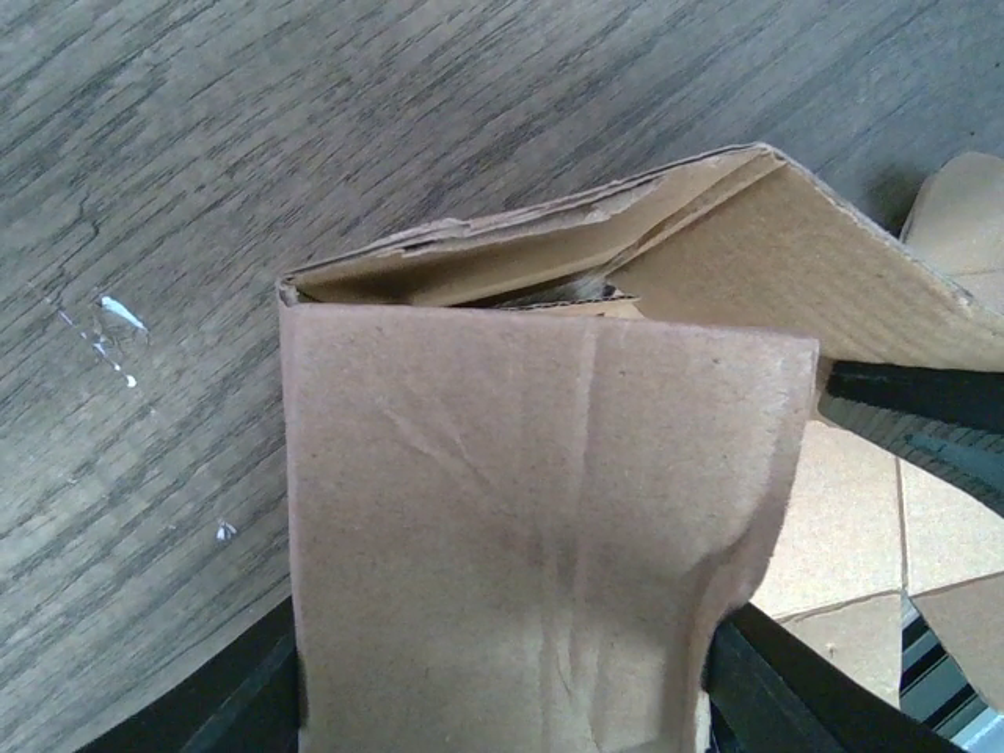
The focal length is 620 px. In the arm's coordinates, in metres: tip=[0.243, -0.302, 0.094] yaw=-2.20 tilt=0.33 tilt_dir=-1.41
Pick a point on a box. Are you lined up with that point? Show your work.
Box: at (538, 493)
Where the gripper would land: (512, 605)
Gap right in the image ≈ -0.001 m
Gap up in the image ≈ 0.027 m
Image right, in the arm's axes = (cos(yaw), sin(yaw)) = (cos(-2.20), sin(-2.20)) = (-0.589, -0.808)
Image up, in the arm's axes = (-sin(yaw), cos(yaw)) = (0.808, -0.589)
Move = gap right * image right + gap up * image up = -0.001 * (-0.589, -0.808) + 0.027 * (0.808, -0.589) = (0.022, -0.015) m
New position = tip + move = (0.243, -0.302) + (0.022, -0.015) = (0.265, -0.317) m
Length of the move = sqrt(0.022^2 + (-0.015)^2) = 0.027 m
Lined up (within 0.02 m)? 0.027 >= 0.02, so no
